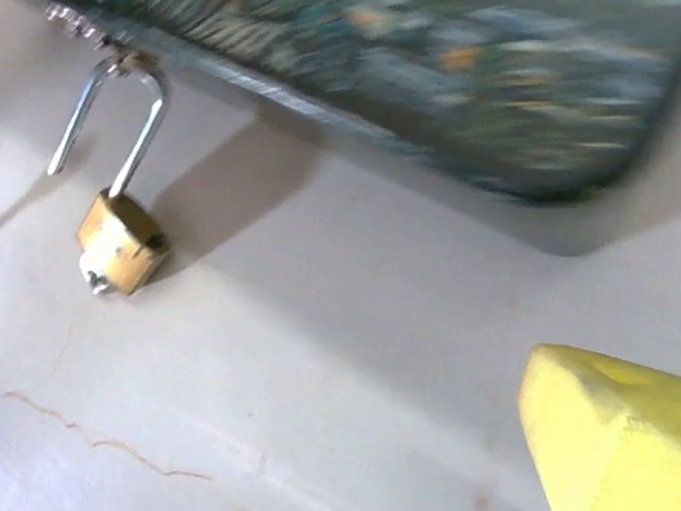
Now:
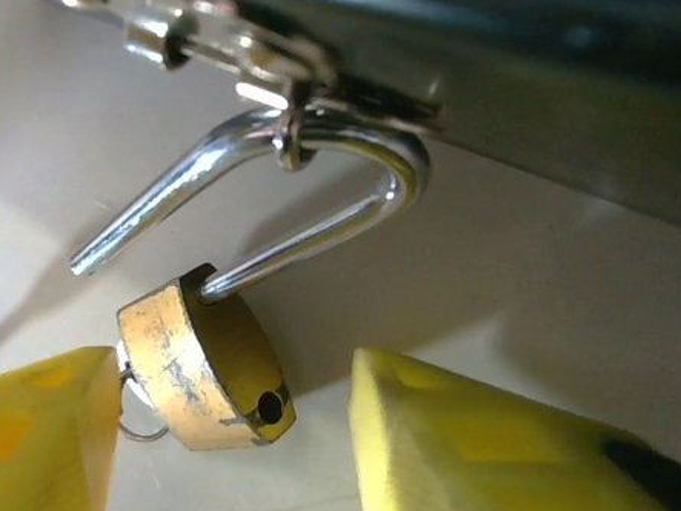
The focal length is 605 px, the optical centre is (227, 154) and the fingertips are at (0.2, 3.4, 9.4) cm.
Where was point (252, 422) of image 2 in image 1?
[148, 246]
